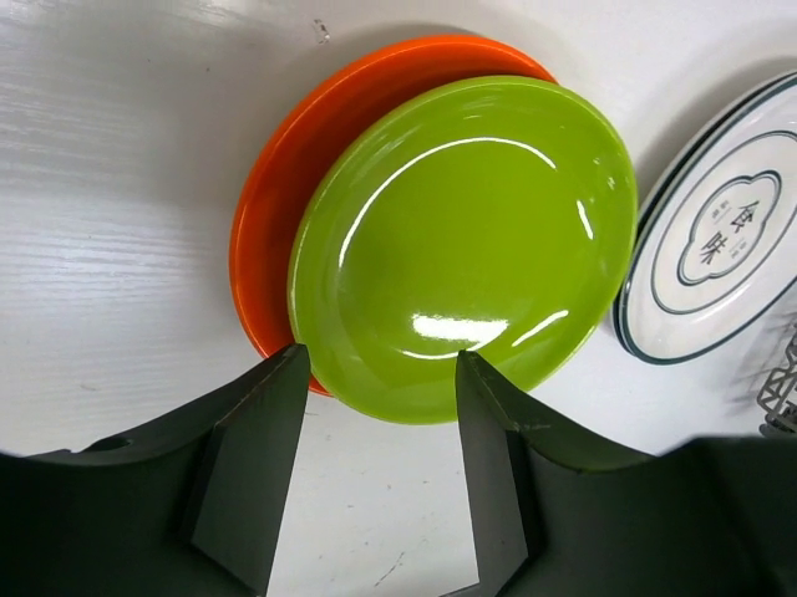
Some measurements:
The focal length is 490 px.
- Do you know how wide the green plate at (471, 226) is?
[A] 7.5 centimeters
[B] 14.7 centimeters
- B
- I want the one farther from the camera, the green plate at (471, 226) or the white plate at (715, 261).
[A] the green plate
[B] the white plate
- B
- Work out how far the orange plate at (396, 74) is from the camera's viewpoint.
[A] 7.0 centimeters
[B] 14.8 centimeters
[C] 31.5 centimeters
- B
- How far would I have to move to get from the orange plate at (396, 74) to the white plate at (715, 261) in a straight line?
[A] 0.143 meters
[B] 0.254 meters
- B
